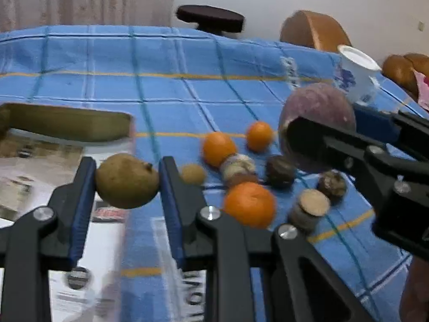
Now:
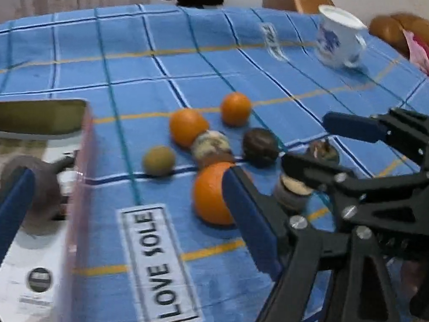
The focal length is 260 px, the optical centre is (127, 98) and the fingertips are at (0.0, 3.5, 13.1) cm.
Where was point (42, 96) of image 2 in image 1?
[78, 105]
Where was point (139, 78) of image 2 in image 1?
[171, 99]
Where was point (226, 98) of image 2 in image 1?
[252, 125]
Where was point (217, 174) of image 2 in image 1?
[247, 192]
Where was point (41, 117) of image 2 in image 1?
[78, 124]
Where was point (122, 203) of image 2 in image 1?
[156, 212]
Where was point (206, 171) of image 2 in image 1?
[236, 189]
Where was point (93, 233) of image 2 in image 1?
[129, 238]
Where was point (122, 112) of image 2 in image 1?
[156, 129]
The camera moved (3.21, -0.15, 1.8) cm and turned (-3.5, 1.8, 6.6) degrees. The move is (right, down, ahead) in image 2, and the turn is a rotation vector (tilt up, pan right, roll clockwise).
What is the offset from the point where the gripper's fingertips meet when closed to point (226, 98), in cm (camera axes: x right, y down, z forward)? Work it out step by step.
Same point in image 1: (252, 125)
Lens distortion: too large to triangulate
Estimated depth ≈ 25.8 cm
Right of the camera ≈ 10.4 cm
Down from the camera ≈ -0.1 cm
Offset = (right, down, depth) - fingertips = (10.4, -0.1, 25.8) - (0.0, 3.5, 13.1) = (10.4, -3.6, 12.7) cm
Between the fingers? no
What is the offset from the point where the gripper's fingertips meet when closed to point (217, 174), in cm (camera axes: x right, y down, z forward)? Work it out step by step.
Same point in image 1: (247, 192)
Lens distortion: too large to triangulate
Estimated depth ≈ 16.6 cm
Right of the camera ≈ 6.2 cm
Down from the camera ≈ 5.2 cm
Offset = (right, down, depth) - fingertips = (6.2, 5.2, 16.6) - (0.0, 3.5, 13.1) = (6.2, 1.7, 3.5) cm
Between the fingers? no
